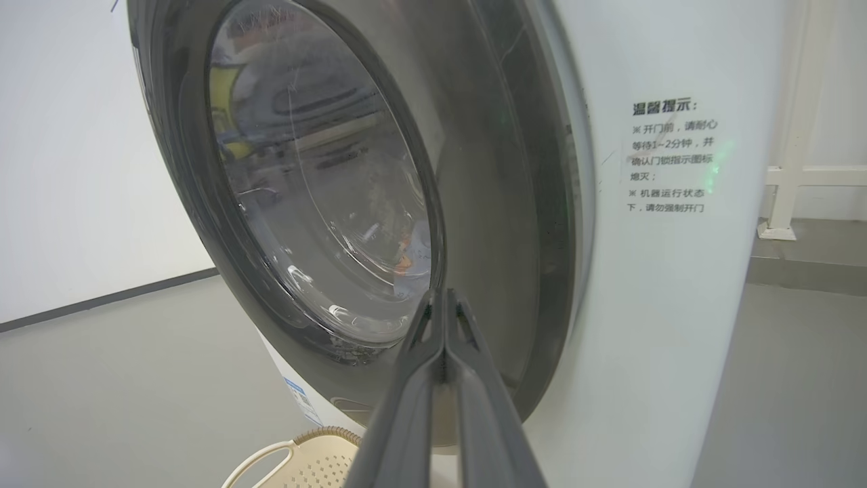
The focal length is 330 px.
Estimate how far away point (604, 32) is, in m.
0.107
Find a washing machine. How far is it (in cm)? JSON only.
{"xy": [555, 181], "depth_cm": 11.5}
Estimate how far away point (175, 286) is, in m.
1.443
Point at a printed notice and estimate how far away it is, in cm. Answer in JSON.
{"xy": [675, 151], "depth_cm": 11.1}
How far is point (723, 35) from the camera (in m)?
0.093
